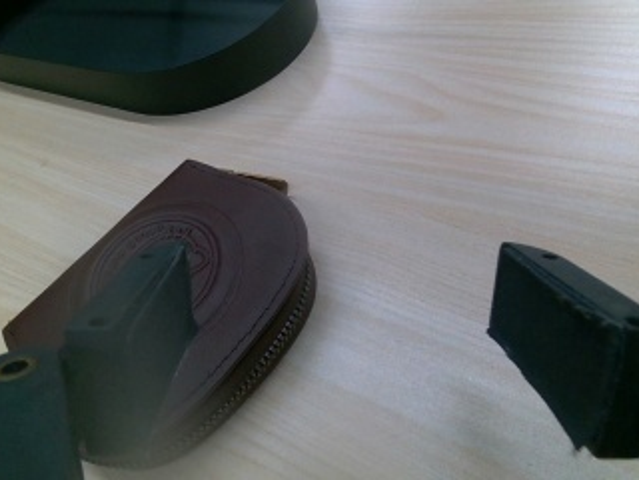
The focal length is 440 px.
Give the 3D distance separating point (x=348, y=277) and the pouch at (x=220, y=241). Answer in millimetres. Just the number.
51

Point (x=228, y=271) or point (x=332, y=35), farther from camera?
point (x=332, y=35)

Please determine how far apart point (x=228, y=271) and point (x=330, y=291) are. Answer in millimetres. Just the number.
41

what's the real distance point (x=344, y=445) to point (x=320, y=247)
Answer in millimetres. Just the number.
75

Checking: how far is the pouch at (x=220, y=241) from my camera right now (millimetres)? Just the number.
157

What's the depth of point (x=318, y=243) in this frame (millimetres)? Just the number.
180

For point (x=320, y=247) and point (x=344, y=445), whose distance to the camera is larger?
point (x=320, y=247)

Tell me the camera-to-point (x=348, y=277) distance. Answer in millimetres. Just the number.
169

